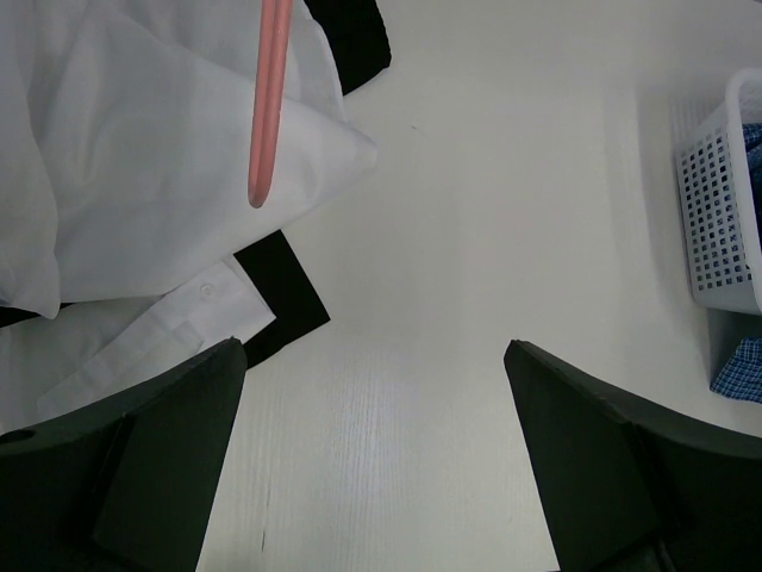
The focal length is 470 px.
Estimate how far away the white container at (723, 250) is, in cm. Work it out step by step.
Real size ≈ 20.8 cm
Edges: (718, 107), (718, 308)
Size in pixels = 308 - 107 = 201 px
Distance from the camera = focal length · real size / size in pixels = 470 · 20.8 / 201 = 48.6 cm
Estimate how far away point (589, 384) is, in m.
0.104
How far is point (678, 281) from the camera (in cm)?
52.6
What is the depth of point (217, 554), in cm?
36.7
